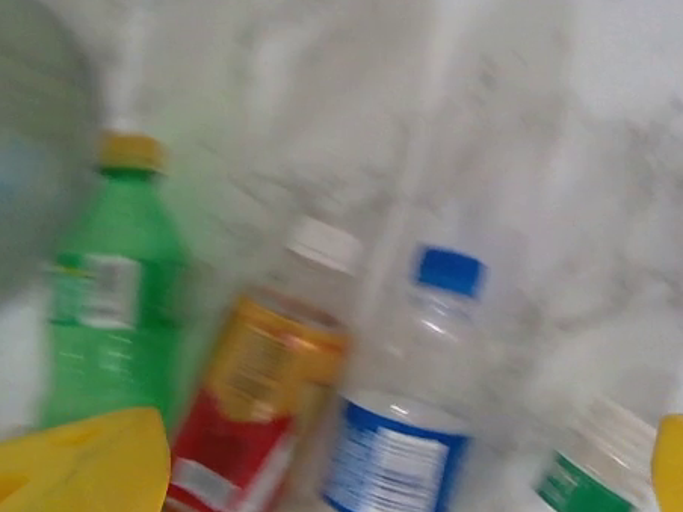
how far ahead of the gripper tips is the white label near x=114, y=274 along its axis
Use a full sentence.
The forward distance from the fingertips along the approach axis to the white label near x=114, y=274 is 15.6 cm.
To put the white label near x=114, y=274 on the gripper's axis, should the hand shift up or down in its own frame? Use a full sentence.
In the gripper's own frame, the vertical direction toward the white label near x=114, y=274 is down.
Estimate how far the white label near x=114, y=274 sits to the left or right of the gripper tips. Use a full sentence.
Seen from the wrist camera, the white label near x=114, y=274 is offset from the fingertips by 13.2 cm left.
